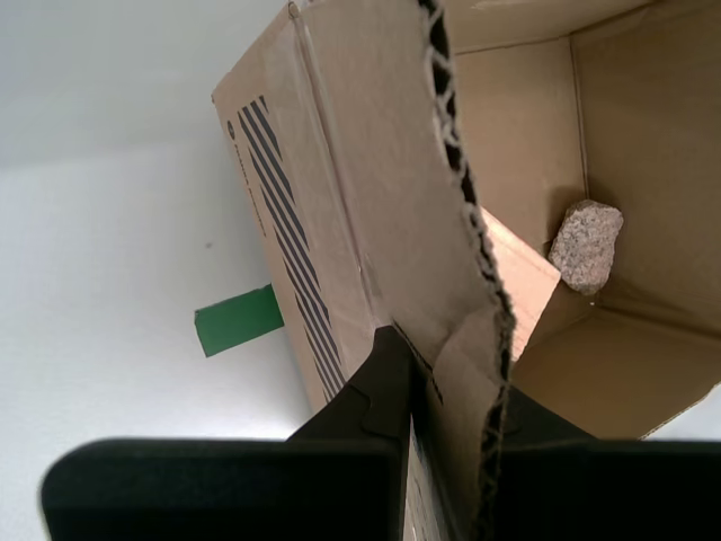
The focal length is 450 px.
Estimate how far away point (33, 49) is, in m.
0.17
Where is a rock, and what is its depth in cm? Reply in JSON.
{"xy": [581, 250], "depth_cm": 30.8}
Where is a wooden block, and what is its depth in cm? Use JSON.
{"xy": [530, 276], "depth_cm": 25.5}
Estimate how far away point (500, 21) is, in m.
0.21
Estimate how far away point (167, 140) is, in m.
0.20
